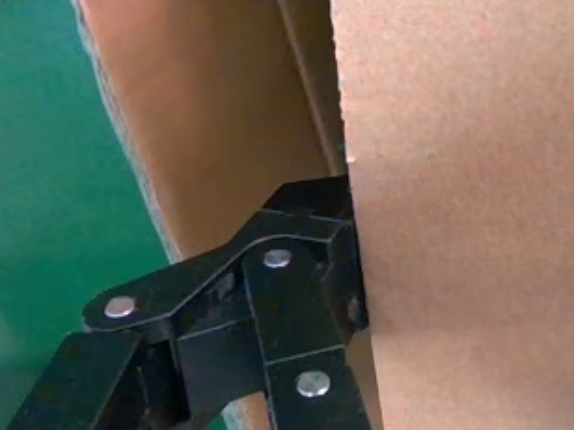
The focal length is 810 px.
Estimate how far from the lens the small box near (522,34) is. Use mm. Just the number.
114
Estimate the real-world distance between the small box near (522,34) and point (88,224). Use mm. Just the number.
1593
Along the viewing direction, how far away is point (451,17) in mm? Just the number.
116
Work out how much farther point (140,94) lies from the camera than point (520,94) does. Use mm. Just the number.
180
